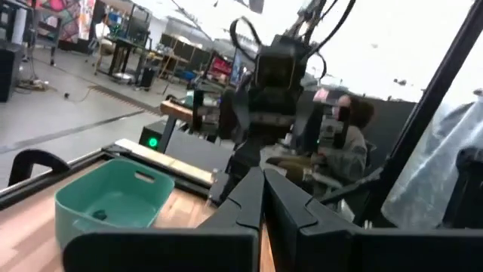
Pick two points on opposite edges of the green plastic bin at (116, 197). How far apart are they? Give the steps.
Real size ≈ 21.7 cm
Edge pixels: (55, 212), (173, 182)
Size in pixels = √((173 − 55)² + (212 − 182)²) = 122 px
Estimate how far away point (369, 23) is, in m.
4.106
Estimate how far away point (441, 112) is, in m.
2.405
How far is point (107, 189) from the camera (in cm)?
51.4
